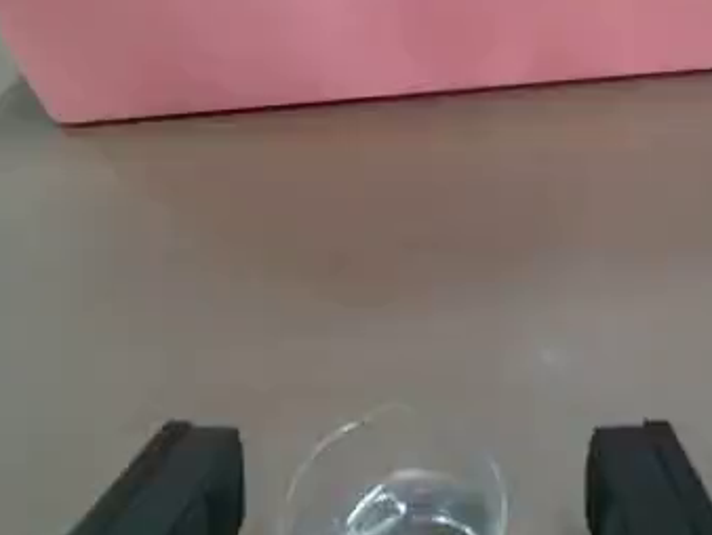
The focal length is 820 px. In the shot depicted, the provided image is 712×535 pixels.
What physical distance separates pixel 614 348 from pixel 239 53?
19.0cm

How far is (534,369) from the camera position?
0.221m

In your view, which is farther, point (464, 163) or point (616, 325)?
point (464, 163)

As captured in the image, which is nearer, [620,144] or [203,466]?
[203,466]

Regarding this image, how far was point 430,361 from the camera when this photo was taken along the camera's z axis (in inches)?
9.05

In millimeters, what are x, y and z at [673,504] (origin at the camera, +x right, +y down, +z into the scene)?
(45, 34, 115)

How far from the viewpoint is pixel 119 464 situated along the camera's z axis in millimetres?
225

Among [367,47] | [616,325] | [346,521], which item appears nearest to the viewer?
[346,521]

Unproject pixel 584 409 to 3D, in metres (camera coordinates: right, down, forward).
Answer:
(0.059, 0.037, 0.209)

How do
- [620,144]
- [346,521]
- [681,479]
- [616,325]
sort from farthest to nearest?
[620,144]
[616,325]
[346,521]
[681,479]

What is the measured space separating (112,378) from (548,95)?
192 millimetres

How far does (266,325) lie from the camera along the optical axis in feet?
0.830

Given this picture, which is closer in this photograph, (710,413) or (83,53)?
(710,413)

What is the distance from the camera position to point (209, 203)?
0.305 m

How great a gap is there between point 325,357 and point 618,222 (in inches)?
4.06

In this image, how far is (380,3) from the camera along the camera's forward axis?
301 mm

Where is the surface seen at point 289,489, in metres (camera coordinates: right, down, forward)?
(-0.015, 0.054, 0.209)

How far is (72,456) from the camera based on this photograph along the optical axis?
23.1 cm

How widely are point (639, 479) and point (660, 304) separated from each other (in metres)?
0.118

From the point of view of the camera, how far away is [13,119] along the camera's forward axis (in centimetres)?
37.9

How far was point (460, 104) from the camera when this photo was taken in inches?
12.83

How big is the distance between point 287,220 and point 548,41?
0.404ft

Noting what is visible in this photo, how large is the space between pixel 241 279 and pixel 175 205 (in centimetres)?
5.3
